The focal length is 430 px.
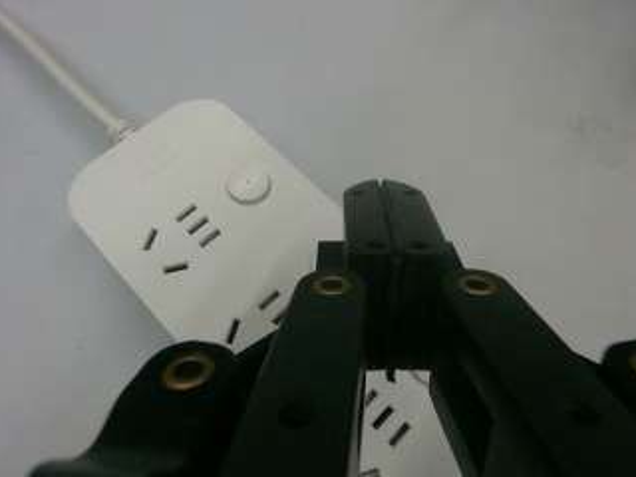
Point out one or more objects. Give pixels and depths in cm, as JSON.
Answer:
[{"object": "strip", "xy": [167, 239], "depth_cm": 14.7}]

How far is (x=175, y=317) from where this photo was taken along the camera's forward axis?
0.137m

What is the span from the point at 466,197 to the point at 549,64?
0.095m

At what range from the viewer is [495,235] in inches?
6.96

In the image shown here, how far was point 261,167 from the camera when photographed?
155mm

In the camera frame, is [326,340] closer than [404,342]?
Yes

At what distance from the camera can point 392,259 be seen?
82 mm

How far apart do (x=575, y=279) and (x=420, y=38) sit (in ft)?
0.465

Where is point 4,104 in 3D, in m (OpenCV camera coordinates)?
(-0.143, -0.062, 0.208)

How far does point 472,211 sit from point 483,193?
0.035 ft

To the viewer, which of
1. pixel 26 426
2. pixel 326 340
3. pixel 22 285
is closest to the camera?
pixel 326 340

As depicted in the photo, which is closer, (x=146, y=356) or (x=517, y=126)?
(x=146, y=356)

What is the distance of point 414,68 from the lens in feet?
0.699

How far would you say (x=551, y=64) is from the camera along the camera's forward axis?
0.213 metres

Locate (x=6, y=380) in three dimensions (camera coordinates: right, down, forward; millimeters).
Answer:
(-109, 50, 160)

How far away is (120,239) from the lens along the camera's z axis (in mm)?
147

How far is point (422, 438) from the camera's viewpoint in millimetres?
121

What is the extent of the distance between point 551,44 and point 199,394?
0.805 ft
